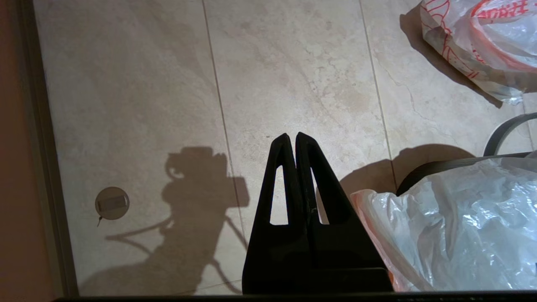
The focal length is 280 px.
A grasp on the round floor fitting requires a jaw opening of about six centimetres.
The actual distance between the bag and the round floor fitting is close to fifty-two centimetres.
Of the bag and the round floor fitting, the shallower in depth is the bag.
